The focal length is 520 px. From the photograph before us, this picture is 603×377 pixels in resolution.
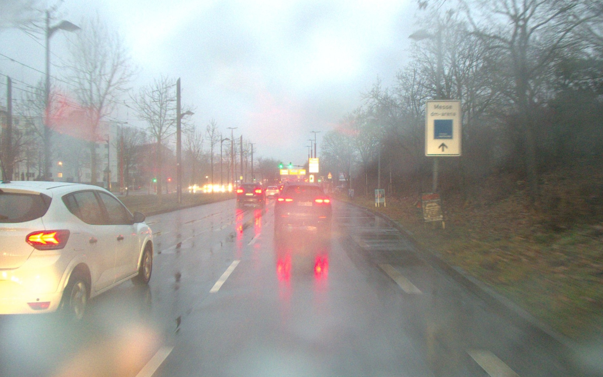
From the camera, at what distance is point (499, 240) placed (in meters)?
12.5

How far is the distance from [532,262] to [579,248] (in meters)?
1.21

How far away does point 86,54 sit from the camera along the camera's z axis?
20.6m

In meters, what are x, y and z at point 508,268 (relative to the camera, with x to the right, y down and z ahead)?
(3.40, 1.26, 8.52)

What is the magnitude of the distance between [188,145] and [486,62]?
1187 inches

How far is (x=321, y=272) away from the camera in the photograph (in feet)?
51.9

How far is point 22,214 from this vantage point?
4648 mm

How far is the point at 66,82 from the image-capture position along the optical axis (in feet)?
66.0

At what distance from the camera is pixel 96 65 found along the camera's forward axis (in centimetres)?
2062

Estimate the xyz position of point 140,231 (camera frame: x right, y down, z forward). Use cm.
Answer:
(-226, 57, 737)

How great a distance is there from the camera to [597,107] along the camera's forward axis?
1482 cm

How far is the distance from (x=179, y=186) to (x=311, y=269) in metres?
22.2

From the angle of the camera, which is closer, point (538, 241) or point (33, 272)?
point (33, 272)

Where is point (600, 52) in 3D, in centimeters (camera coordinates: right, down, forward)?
(977, -423, 1690)

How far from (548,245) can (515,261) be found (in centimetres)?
163

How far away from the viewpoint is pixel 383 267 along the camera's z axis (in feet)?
55.0

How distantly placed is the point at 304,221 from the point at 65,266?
1124 centimetres

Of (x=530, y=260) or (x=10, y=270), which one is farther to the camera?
(x=530, y=260)

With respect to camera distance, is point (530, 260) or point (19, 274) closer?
point (19, 274)

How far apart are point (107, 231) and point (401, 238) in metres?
11.9

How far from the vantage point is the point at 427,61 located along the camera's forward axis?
1639 centimetres

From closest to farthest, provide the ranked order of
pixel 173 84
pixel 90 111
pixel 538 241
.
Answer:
1. pixel 538 241
2. pixel 90 111
3. pixel 173 84

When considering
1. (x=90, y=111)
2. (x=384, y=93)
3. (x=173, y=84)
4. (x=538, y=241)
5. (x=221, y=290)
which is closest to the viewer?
(x=221, y=290)
